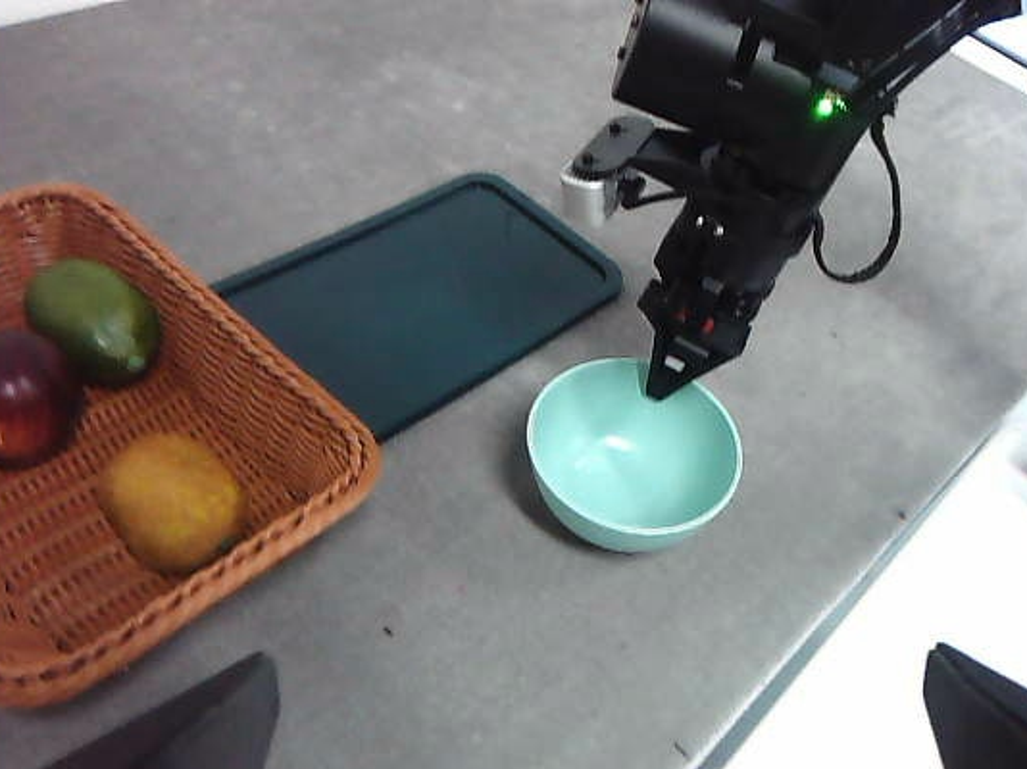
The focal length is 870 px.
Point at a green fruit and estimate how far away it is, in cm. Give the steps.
Pixel: (97, 318)
Edges: (46, 268), (148, 370)
Size in the image = sqrt((148 - 46)^2 + (370 - 268)^2) = 144 px
Real size: about 7.5 cm
Distance from the camera = focal length * real size / size in the image = 870 * 7.5 / 144 = 45.3 cm
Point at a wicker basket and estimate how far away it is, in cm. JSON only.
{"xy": [266, 412], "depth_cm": 46.3}
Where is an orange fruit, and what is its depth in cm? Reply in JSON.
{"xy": [170, 500], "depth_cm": 40.6}
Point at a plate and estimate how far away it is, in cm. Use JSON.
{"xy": [420, 289], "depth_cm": 59.7}
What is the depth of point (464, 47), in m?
0.808
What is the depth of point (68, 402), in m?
0.445
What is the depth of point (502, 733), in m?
0.421
